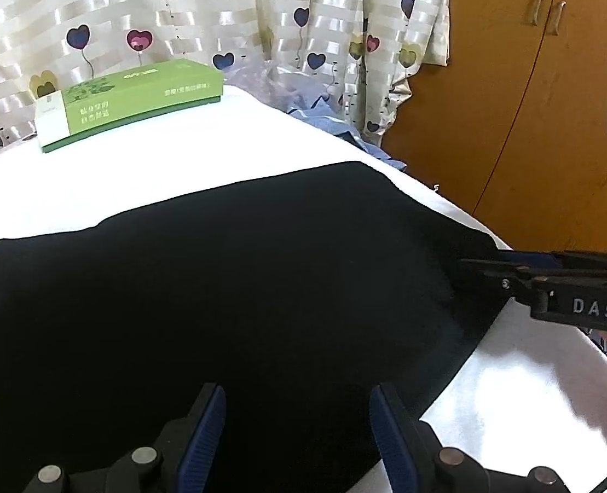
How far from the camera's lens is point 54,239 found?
165mm

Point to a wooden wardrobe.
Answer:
(547, 63)

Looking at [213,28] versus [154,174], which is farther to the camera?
[213,28]

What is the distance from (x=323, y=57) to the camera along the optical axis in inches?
27.96

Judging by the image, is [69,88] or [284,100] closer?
[69,88]

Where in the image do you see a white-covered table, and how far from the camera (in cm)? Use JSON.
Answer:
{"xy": [519, 418], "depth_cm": 13.4}

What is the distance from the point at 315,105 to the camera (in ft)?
2.188

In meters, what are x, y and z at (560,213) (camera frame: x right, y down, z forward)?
(0.625, -0.111, 0.651)

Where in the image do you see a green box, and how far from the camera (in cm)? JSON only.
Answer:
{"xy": [130, 102], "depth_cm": 33.1}

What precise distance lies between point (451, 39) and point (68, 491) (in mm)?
997

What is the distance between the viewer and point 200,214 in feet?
0.644

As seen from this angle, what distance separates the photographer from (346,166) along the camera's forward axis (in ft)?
0.892

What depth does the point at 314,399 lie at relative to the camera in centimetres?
12.8

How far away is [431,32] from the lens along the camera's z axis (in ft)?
2.307

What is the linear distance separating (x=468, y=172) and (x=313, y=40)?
51.8 cm

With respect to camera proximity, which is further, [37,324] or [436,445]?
[37,324]

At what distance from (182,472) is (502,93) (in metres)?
0.910

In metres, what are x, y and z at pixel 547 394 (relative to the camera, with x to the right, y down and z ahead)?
(0.146, 0.079, 0.146)

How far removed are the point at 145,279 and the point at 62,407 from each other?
0.246ft

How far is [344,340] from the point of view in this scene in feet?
0.495
